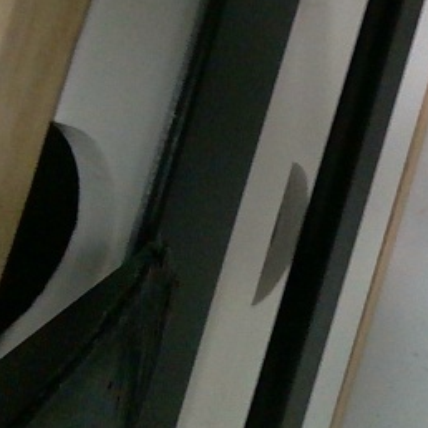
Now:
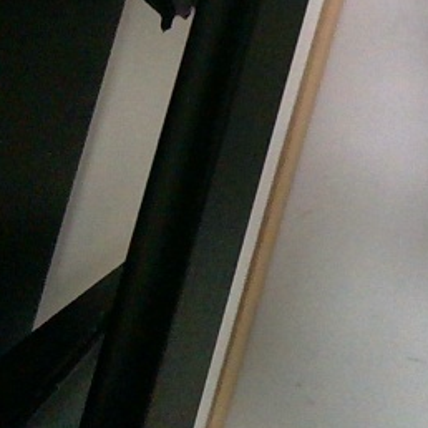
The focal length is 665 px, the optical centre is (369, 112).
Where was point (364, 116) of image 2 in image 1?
out of view
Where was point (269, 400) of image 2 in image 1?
[391, 367]
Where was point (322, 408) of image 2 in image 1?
out of view
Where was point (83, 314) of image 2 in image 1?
on the gripper
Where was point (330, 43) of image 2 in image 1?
out of view
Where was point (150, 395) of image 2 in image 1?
on the gripper
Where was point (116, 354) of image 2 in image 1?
on the gripper
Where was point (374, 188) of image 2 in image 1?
out of view
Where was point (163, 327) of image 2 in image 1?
on the gripper
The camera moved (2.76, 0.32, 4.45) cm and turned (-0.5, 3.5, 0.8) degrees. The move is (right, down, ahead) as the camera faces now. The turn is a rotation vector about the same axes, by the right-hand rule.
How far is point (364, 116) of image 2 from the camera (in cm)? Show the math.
Same point in image 1: out of view, so can't triangulate
Depth ~ 22.9 cm
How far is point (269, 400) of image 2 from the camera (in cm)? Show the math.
Same point in image 1: (391, 367)
Lens distortion: small
With the camera's turn undone = (391, 367) rotated by (0.5, -3.5, -0.8) degrees = (354, 360)
Parallax in x = 354 - 269 = 85 px
Pixels from centre = 354 - 369 = -15 px
Depth = (focal length * move right - pixels from centre * move ahead) / parallax = (665 * 2.76 - (-15) * 4.45) / 85 = (1835.4 - (-66.75)) / 85 = 1902.15 / 85 = 22.4 cm
